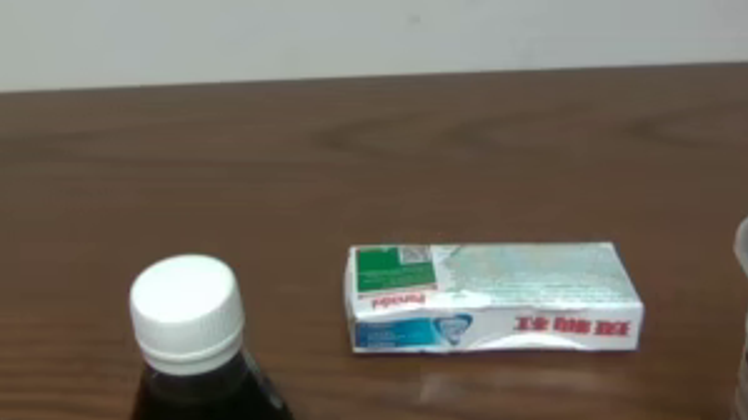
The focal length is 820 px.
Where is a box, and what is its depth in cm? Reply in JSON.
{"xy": [476, 298], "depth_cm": 33.5}
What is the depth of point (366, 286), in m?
0.344
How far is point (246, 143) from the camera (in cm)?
52.9
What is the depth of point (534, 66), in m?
0.591
